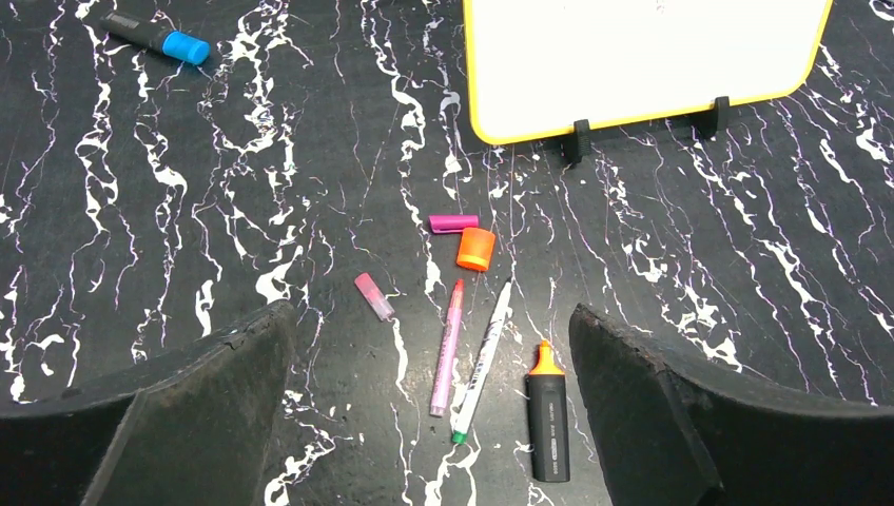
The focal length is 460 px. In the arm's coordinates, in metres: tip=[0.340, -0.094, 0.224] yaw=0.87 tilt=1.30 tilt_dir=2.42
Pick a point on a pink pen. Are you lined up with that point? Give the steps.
Pink pen: at (454, 313)
Going straight down, the gripper lands at: (409, 395)
Error right in the image ≈ 0.033 m
Error up in the image ≈ 0.060 m
Image right, in the arm's axes = (cos(yaw), sin(yaw)) = (cos(0.87), sin(0.87)) = (0.645, 0.764)
Image up, in the arm's axes = (-sin(yaw), cos(yaw)) = (-0.764, 0.645)
Move = error right × image right + error up × image up = 0.033 × (0.645, 0.764) + 0.060 × (-0.764, 0.645) = (-0.025, 0.064) m
Goal = tip + move = (0.340, -0.094) + (-0.025, 0.064) = (0.315, -0.030) m
Distance to move = √((-0.025)² + 0.064²) = 0.069 m
Lined up (within 0.02 m)? 0.069 ≥ 0.02, so no
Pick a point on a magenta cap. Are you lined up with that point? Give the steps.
Magenta cap: at (448, 224)
Going straight down, the gripper lands at: (409, 395)
Error right in the image ≈ 0.028 m
Error up in the image ≈ 0.137 m
Image right, in the arm's axes = (cos(yaw), sin(yaw)) = (cos(0.87), sin(0.87)) = (0.645, 0.764)
Image up, in the arm's axes = (-sin(yaw), cos(yaw)) = (-0.764, 0.645)
Move = error right × image right + error up × image up = 0.028 × (0.645, 0.764) + 0.137 × (-0.764, 0.645) = (-0.087, 0.110) m
Goal = tip + move = (0.340, -0.094) + (-0.087, 0.110) = (0.253, 0.016) m
Distance to move = √((-0.087)² + 0.110²) = 0.140 m
Lined up (within 0.02 m)? 0.140 ≥ 0.02, so no
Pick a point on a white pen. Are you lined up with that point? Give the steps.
White pen: at (494, 329)
Going straight down, the gripper lands at: (409, 395)
Error right in the image ≈ 0.064 m
Error up in the image ≈ 0.049 m
Image right, in the arm's axes = (cos(yaw), sin(yaw)) = (cos(0.87), sin(0.87)) = (0.645, 0.764)
Image up, in the arm's axes = (-sin(yaw), cos(yaw)) = (-0.764, 0.645)
Move = error right × image right + error up × image up = 0.064 × (0.645, 0.764) + 0.049 × (-0.764, 0.645) = (0.004, 0.081) m
Goal = tip + move = (0.340, -0.094) + (0.004, 0.081) = (0.344, -0.013) m
Distance to move = √(0.004² + 0.081²) = 0.081 m
Lined up (within 0.02 m)? 0.081 ≥ 0.02, so no
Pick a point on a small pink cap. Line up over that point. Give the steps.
Small pink cap: at (364, 281)
Going straight down, the gripper lands at: (409, 395)
Error right in the image ≈ -0.038 m
Error up in the image ≈ 0.084 m
Image right, in the arm's axes = (cos(yaw), sin(yaw)) = (cos(0.87), sin(0.87)) = (0.645, 0.764)
Image up, in the arm's axes = (-sin(yaw), cos(yaw)) = (-0.764, 0.645)
Move = error right × image right + error up × image up = -0.038 × (0.645, 0.764) + 0.084 × (-0.764, 0.645) = (-0.089, 0.025) m
Goal = tip + move = (0.340, -0.094) + (-0.089, 0.025) = (0.251, -0.069) m
Distance to move = √((-0.089)² + 0.025²) = 0.092 m
Lined up to begin with (within 0.02 m)? 0.092 ≥ 0.02, so no
